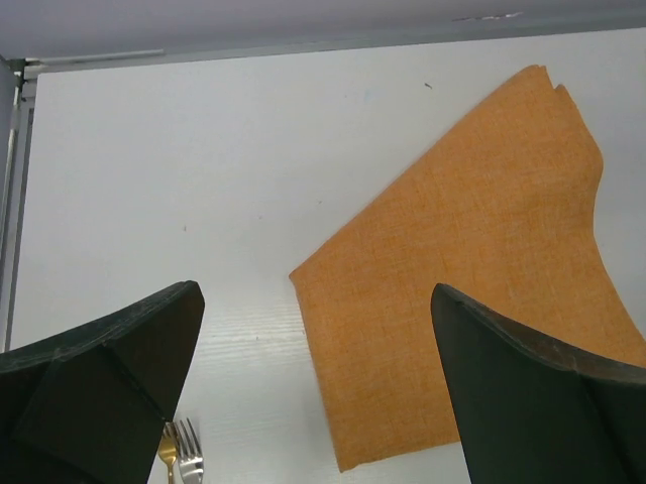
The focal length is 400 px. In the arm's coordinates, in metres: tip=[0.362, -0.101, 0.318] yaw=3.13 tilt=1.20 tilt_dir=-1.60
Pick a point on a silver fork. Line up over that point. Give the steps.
Silver fork: pixel (189, 451)
Spot straight below the gripper: (317, 342)
Error right in the picture ≈ -0.132 m
Error up in the picture ≈ -0.112 m
Picture right, in the arm's axes = (cos(yaw), sin(yaw)) = (cos(3.13), sin(3.13)) = (-1.000, 0.012)
Picture up, in the arm's axes = (-sin(yaw), cos(yaw)) = (-0.012, -1.000)
Move = error right × picture right + error up × picture up = -0.132 × (-1.000, 0.012) + (-0.112) × (-0.012, -1.000) = (0.133, 0.110) m
Goal = tip + move = (0.362, -0.101) + (0.133, 0.110) = (0.495, 0.009) m
Distance to move = √(0.133² + 0.110²) = 0.173 m
Already lined up (within 0.02 m)? 0.173 ≥ 0.02, so no
